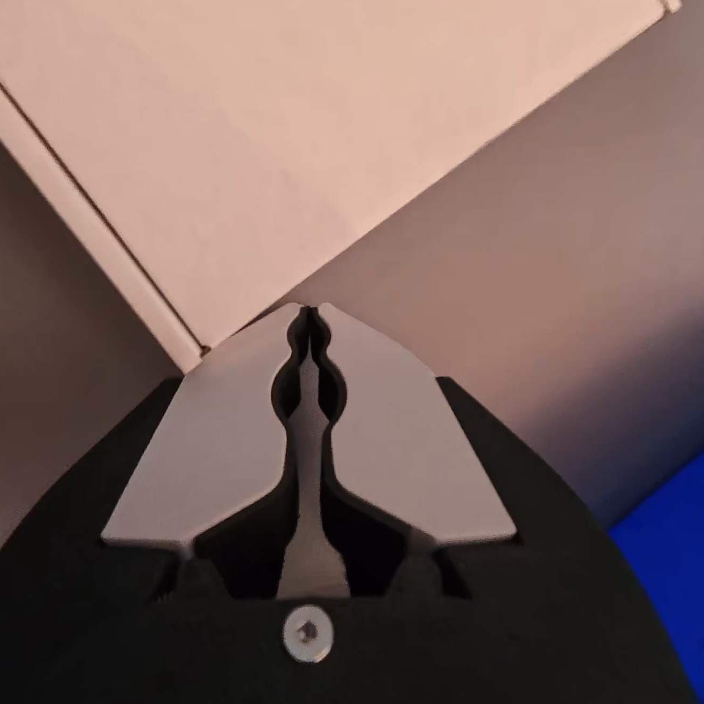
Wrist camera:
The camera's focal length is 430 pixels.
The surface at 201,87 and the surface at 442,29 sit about 2.2 in from each other.
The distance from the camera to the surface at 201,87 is 3.3 in.
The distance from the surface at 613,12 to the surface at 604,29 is 0.2 in.
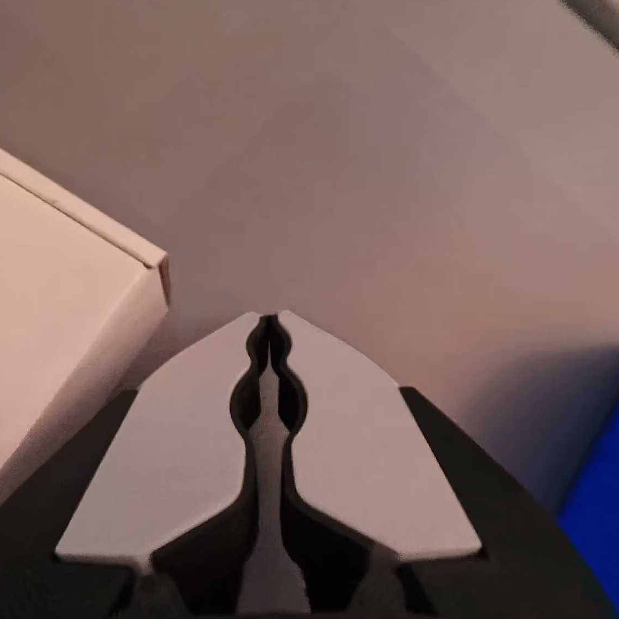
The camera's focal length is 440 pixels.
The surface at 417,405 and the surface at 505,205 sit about 5.6 in from each other.
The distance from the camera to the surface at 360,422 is 3.4 in.
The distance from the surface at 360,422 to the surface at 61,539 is 2.2 in.
